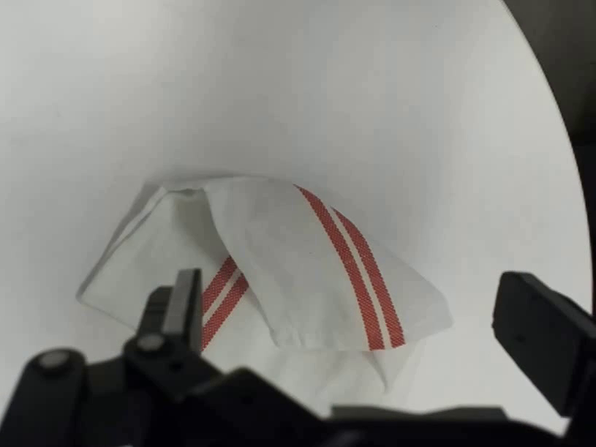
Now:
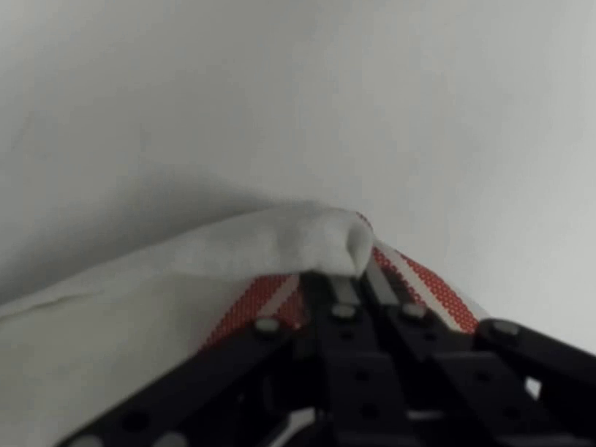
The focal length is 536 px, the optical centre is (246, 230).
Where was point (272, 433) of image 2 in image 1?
on the gripper
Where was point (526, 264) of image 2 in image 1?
[426, 223]
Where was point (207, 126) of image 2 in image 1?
[214, 163]
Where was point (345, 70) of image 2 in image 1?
[290, 123]
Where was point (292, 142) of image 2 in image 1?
[262, 166]
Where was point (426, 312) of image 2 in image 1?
on the gripper
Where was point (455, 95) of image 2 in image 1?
[363, 127]
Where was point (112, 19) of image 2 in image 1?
[161, 117]
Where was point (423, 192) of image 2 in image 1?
[347, 186]
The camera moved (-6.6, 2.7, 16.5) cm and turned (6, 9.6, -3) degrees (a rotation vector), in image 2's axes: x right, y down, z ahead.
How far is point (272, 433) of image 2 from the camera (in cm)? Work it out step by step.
Match in image 1: it moves with the camera, so can't triangulate
Estimated depth ≈ 12.2 cm
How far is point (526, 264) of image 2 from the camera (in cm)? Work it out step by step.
Match in image 1: (426, 223)
Lens distortion: small
With the camera's turn undone = (426, 223) rotated by (-6, -9.6, 3) degrees = (330, 285)
Parallax in x = 330 - 526 = -196 px
Pixels from centre = 330 - 246 = 84 px
Depth = (focal length * move right - pixels from centre * move ahead) / parallax = (536 * (-6.6) - 84 * 16.5) / (-196) = (-3537.6 - 1386) / (-196) = -4923.6 / (-196) = 25.1 cm
